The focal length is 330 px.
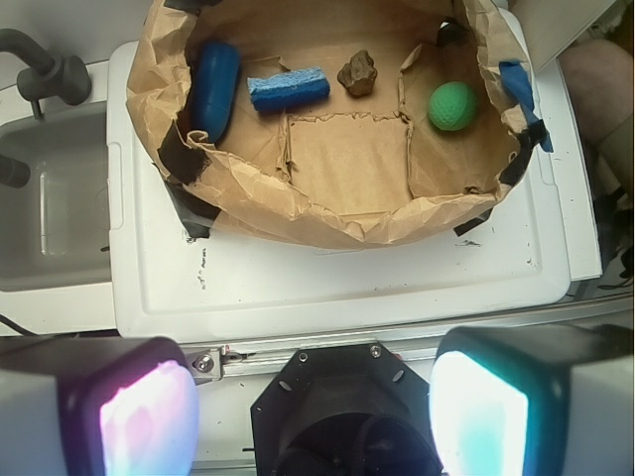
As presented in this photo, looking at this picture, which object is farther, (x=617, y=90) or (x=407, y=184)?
(x=617, y=90)

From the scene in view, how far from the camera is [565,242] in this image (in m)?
0.28

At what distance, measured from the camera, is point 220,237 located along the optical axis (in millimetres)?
288

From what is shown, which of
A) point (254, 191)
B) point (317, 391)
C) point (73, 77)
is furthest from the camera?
point (73, 77)

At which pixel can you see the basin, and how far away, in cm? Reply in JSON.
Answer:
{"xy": [62, 220], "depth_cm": 36.4}

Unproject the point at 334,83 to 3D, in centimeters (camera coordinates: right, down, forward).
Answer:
(3.0, -14.5, 29.5)

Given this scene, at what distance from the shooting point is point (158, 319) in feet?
0.93

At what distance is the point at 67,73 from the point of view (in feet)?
0.95

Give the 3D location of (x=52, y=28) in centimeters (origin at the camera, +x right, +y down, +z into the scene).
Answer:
(-23.5, -20.2, 27.6)

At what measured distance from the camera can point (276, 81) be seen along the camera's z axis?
0.26 m

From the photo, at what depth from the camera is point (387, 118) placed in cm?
28.9

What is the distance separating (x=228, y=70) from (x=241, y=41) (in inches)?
1.61

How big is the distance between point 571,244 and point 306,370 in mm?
260

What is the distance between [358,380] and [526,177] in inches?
9.16

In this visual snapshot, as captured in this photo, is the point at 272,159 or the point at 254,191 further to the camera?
the point at 272,159

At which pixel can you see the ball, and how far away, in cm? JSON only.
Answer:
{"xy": [453, 105], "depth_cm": 25.7}

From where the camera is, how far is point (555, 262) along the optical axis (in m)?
0.28

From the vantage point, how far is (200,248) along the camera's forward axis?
288mm

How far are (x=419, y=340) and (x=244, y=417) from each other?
16.5 centimetres
